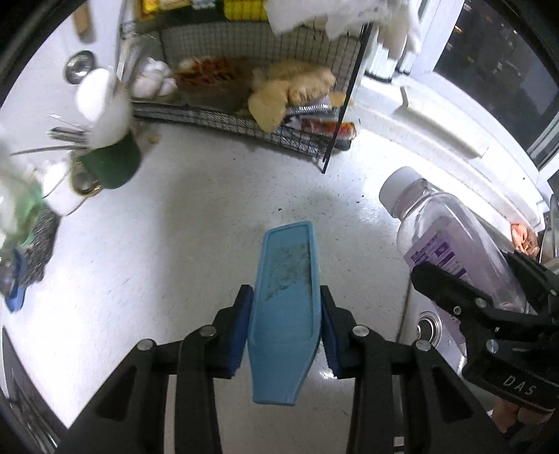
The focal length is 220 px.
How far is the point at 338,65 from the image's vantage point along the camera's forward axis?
0.712 feet

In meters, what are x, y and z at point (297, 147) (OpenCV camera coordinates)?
(0.020, -0.116, 0.265)

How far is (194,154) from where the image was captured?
26.5 cm

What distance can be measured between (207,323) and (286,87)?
27.1 cm

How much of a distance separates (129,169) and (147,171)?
0.033 meters

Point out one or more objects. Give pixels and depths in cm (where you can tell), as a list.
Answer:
- speckled white counter (174, 251): 21.4 cm
- black wire rack (244, 122)

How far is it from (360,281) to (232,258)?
14.0cm

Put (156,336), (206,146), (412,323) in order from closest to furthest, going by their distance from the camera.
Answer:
(156,336) → (412,323) → (206,146)

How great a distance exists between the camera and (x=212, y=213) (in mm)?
235

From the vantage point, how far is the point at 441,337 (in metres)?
0.198

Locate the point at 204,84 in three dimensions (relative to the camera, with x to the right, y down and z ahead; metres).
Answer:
(-0.107, -0.208, 0.226)

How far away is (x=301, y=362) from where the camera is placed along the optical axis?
0.269 feet

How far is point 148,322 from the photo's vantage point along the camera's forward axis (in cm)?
18.2

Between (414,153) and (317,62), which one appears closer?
(317,62)

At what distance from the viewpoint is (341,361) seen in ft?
0.208

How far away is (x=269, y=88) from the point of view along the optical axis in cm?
20.2

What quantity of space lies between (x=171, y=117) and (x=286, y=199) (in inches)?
7.98
